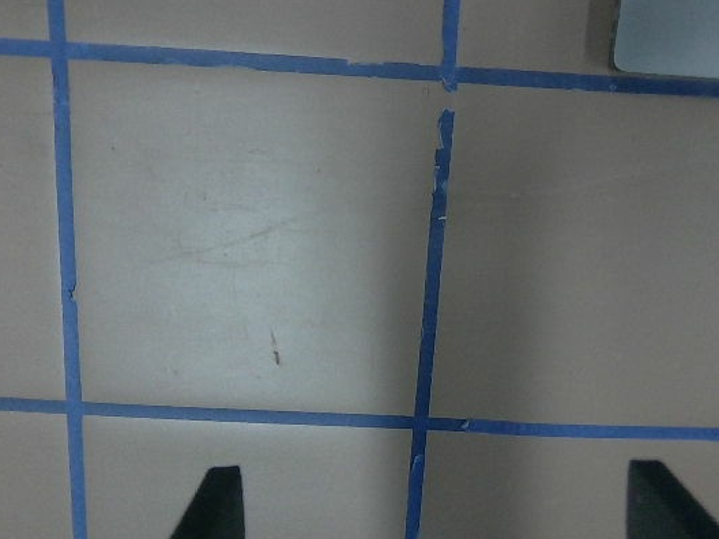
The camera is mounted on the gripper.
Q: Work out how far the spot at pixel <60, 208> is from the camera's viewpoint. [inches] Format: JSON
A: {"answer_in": 16.4}
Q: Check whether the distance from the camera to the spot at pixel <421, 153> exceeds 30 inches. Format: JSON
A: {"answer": false}
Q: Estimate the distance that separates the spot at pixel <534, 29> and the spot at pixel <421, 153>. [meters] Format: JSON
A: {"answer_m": 0.103}
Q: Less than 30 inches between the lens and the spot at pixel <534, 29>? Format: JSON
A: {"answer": true}
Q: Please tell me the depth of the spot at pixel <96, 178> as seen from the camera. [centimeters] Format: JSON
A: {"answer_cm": 41.1}
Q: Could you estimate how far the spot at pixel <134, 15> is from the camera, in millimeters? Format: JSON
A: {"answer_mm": 385}
